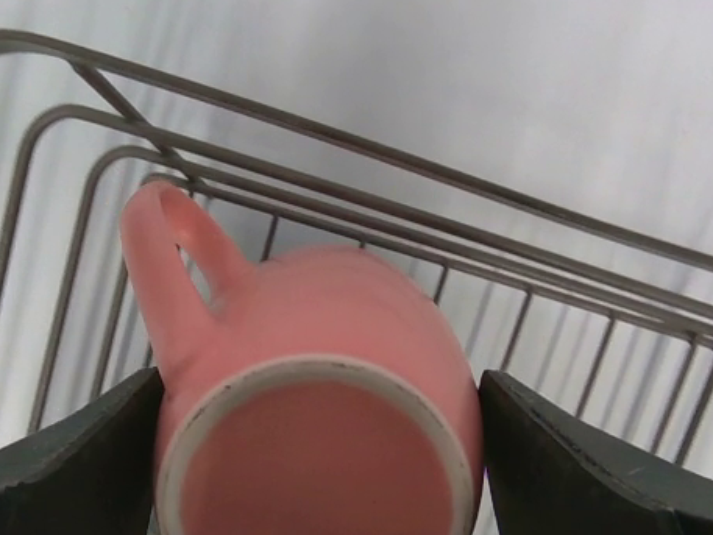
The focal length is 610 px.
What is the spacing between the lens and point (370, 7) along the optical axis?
0.222 meters

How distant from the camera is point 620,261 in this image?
231 millimetres

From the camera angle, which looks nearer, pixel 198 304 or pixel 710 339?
pixel 198 304

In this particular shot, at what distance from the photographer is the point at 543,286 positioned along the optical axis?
230mm

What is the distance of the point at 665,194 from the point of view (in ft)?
0.757

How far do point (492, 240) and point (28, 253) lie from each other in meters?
0.172

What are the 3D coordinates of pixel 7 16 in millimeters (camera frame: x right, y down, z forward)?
(-125, -90, 218)

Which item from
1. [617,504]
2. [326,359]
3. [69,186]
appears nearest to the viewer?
[617,504]

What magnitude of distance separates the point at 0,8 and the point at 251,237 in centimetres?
12.1

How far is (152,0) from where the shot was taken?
21.9 centimetres

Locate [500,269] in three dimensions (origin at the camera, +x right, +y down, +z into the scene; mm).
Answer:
(53, 1, 229)

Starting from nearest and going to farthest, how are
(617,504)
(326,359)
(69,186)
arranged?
(617,504) → (326,359) → (69,186)

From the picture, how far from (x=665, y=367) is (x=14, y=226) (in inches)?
9.88

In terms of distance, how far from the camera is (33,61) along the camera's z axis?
0.718 feet

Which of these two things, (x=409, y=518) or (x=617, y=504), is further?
(x=409, y=518)

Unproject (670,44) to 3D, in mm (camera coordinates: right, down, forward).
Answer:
(111, -79, 227)

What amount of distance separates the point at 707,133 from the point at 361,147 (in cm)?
12.6

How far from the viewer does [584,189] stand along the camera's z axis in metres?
0.229

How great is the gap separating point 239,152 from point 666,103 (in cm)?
15.5

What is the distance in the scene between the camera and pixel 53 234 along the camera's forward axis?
0.730 ft

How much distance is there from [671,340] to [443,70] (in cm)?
13.2

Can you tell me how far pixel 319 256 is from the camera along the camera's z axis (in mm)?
155

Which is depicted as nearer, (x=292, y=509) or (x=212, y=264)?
(x=292, y=509)
